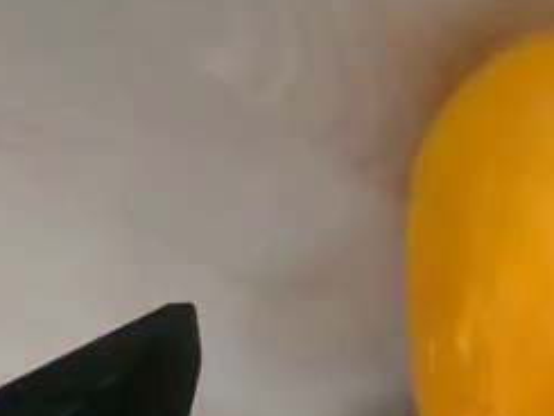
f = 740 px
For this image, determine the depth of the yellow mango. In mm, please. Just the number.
139
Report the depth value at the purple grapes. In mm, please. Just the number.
no purple grapes visible
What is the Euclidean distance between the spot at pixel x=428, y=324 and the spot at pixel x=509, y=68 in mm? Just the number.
57
